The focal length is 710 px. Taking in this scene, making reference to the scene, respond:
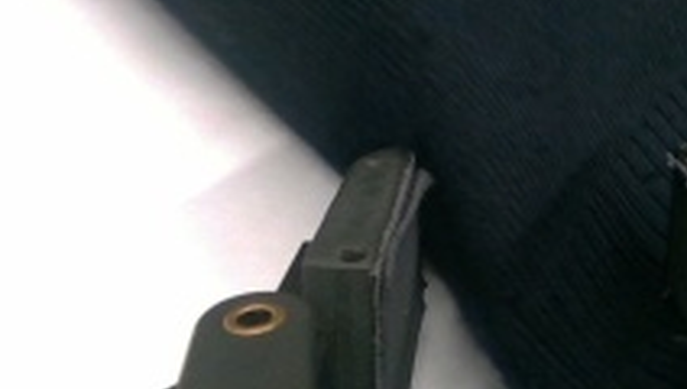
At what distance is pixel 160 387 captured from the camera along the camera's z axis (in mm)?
110

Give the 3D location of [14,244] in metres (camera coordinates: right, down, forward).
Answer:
(-0.048, 0.007, 0.117)

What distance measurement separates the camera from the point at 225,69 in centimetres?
11.6

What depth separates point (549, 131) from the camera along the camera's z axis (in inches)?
4.24

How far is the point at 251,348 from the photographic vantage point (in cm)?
6.6

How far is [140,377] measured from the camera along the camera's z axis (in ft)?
0.363

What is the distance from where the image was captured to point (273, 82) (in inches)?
4.44

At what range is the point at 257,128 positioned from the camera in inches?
4.46

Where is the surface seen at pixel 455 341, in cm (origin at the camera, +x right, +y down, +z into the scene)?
(1.6, 2.1, 10.2)

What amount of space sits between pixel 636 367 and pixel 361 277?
0.154 feet

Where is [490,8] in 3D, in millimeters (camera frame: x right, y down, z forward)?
(24, -31, 113)

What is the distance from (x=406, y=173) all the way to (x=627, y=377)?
0.041m

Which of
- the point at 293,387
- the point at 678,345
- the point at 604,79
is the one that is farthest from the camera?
the point at 604,79

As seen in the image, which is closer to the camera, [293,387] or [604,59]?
[293,387]

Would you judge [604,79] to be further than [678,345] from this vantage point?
Yes

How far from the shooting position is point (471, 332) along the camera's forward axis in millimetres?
99

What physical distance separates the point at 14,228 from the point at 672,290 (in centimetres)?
9.8

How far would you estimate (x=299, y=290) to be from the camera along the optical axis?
78 mm

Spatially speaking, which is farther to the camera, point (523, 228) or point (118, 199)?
point (118, 199)

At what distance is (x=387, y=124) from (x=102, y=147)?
50 mm

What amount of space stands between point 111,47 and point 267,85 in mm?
35

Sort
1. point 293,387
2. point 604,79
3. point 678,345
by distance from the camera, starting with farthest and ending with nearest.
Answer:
point 604,79
point 678,345
point 293,387

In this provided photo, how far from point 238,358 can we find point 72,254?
61 millimetres
